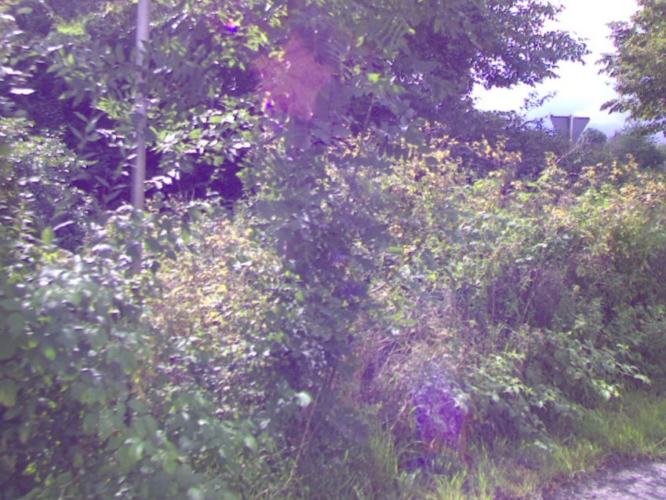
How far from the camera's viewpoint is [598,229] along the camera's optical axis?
226 inches

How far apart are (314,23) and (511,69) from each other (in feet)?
33.3

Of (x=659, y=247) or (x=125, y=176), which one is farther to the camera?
(x=659, y=247)

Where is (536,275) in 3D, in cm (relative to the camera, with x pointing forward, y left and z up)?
(543, -139, -16)

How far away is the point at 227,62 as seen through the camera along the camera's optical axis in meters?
3.62

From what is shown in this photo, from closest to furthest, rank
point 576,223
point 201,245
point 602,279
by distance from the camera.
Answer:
point 201,245
point 576,223
point 602,279

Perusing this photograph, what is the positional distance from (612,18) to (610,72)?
6.09 ft

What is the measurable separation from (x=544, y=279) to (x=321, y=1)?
2.97 meters

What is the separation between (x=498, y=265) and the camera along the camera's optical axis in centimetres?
508

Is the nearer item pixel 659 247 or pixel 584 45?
pixel 659 247

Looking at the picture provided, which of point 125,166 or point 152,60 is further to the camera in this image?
point 152,60

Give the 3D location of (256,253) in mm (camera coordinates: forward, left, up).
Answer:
(3691, 365, -12)

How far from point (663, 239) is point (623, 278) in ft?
2.29

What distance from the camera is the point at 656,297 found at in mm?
6589

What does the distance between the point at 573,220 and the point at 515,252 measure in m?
0.49

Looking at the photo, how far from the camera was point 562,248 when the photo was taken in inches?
225

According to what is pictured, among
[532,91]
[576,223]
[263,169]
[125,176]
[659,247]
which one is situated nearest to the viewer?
[125,176]

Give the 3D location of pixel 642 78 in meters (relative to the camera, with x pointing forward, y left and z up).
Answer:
(22.19, -8.79, 4.72)

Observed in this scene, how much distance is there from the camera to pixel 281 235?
314 centimetres

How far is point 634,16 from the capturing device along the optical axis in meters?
22.3

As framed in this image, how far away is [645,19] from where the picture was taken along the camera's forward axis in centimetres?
2228

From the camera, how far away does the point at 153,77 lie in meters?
3.58

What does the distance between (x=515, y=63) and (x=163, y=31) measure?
395 inches
